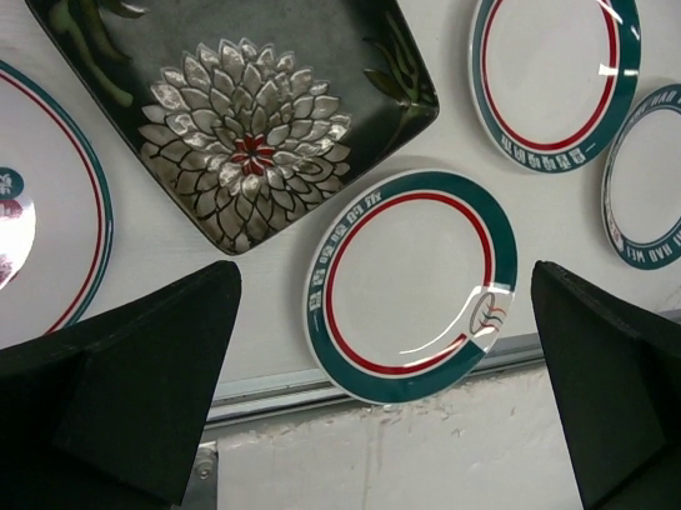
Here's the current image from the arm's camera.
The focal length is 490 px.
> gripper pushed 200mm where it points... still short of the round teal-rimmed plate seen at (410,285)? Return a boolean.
False
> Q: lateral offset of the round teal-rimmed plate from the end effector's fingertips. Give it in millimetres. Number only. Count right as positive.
+12
